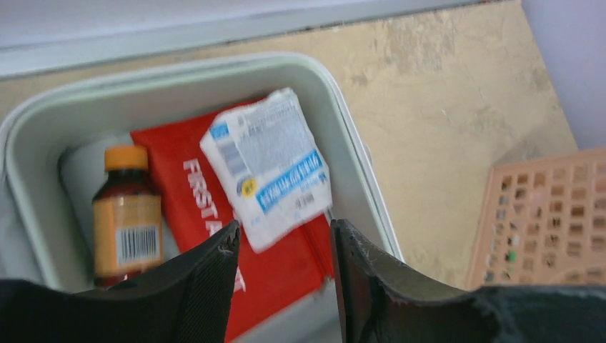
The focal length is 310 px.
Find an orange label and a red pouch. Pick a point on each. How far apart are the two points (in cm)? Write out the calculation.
Orange label: at (127, 214), depth: about 20.8 cm
Red pouch: at (283, 273), depth: about 26.7 cm
Offset in the image plane: about 11.8 cm
Depth offset = 26.7 - 20.8 = 5.9 cm
Distance = sqrt(offset in the image plane^2 + depth offset^2) = sqrt(11.8^2 + 5.9^2) = 13.2 cm
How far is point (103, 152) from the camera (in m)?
0.244
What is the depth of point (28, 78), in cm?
24.7
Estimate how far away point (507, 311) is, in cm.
3.2
